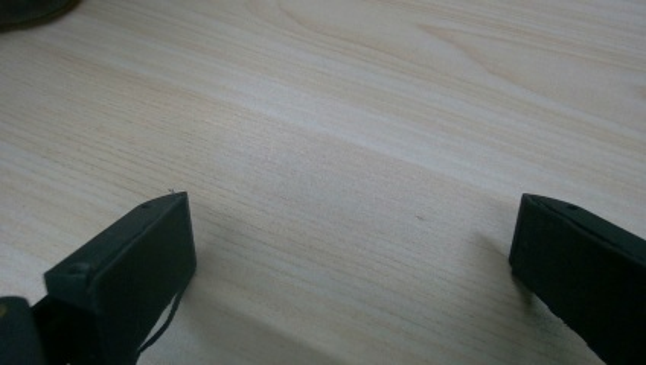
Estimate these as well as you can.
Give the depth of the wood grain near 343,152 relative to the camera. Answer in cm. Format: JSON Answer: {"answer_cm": 12}
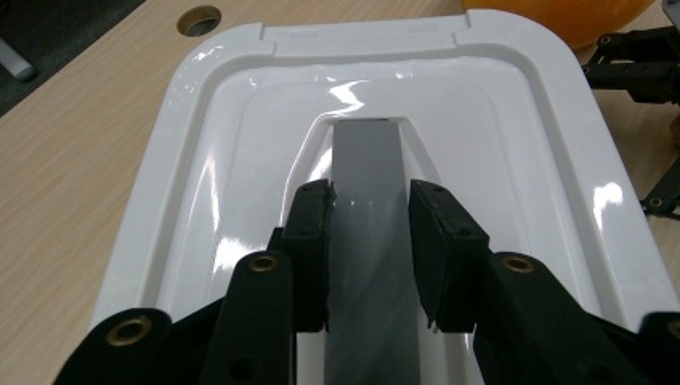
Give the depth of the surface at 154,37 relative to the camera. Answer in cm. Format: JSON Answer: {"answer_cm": 37}
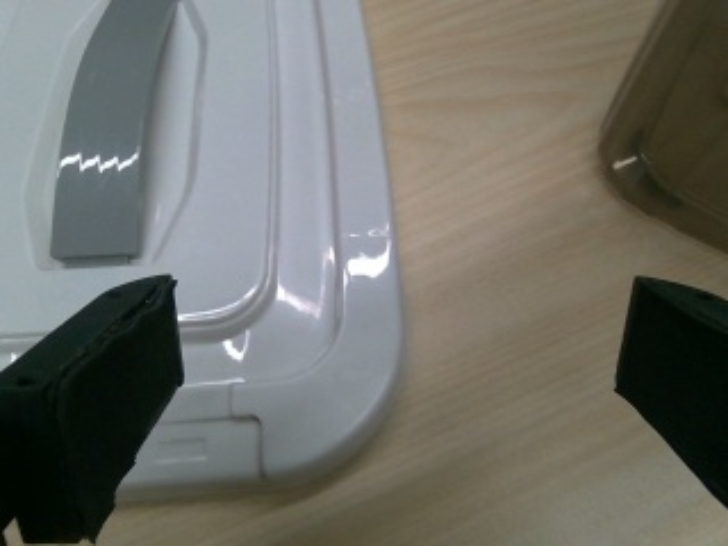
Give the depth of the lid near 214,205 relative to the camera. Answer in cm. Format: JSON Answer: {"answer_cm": 15}
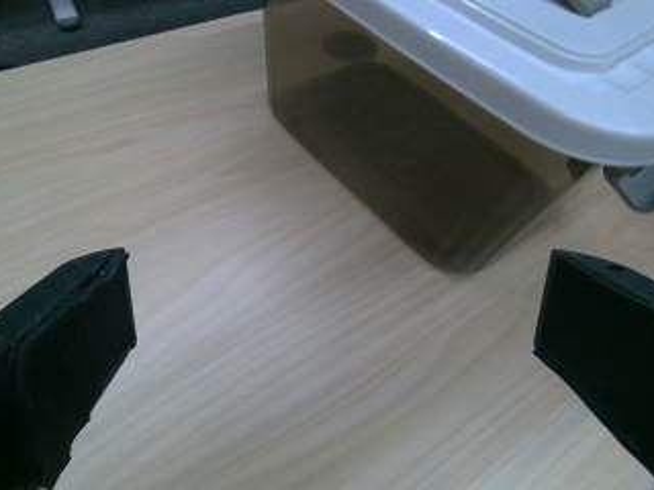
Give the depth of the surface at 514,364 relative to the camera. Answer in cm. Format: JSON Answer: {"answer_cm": 25}
